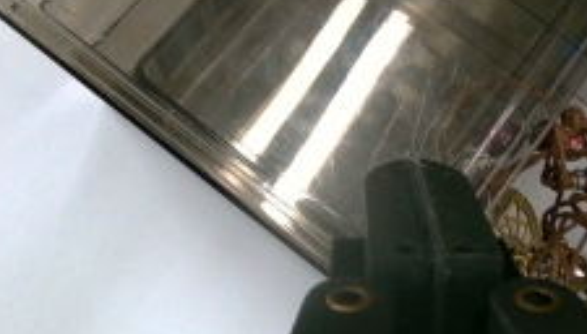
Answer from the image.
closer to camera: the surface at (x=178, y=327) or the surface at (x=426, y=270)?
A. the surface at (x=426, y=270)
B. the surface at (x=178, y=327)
A
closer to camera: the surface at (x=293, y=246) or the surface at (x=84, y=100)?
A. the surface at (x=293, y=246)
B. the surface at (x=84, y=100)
A
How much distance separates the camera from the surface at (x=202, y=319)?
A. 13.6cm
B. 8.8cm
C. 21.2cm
C
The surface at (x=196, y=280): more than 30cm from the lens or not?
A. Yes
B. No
B
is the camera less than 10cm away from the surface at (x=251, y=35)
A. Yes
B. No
B
